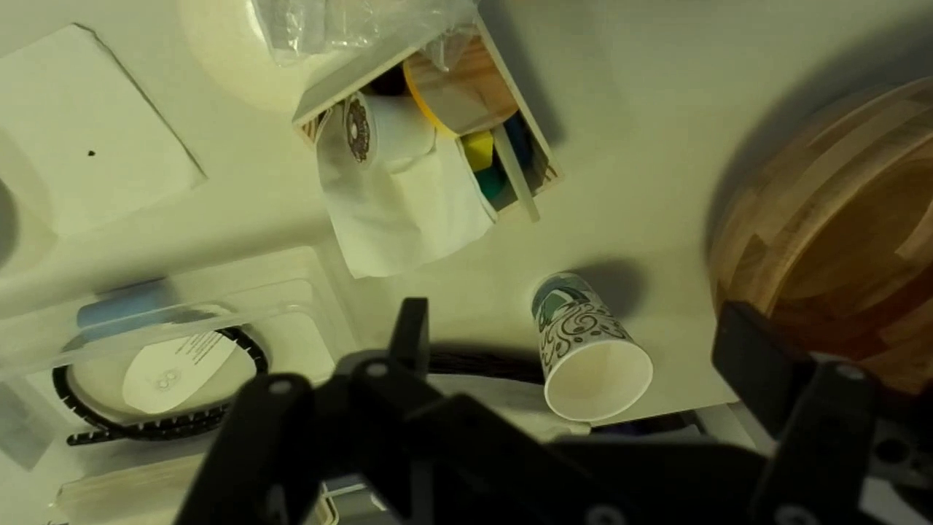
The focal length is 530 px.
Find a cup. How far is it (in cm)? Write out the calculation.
Location: (593, 364)
Edge pixels: (532, 301), (624, 411)
Size in the image = √((624 − 532)² + (411 − 301)²) = 143 px
Actual size ≈ 12.2 cm
Depth = focal length × actual size ÷ size in the image = 530 × 12.2 ÷ 143 = 45.2 cm
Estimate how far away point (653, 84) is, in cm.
40.8
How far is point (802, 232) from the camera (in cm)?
33.7
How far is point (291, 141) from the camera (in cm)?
39.6
